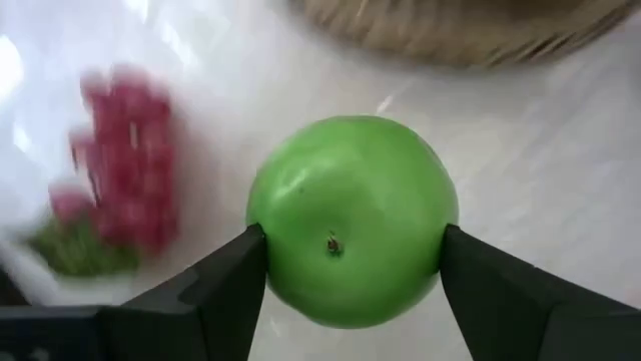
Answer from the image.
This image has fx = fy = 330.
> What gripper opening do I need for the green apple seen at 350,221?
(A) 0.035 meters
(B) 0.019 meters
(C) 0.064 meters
C
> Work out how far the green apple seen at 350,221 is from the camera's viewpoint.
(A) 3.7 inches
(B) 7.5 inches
A
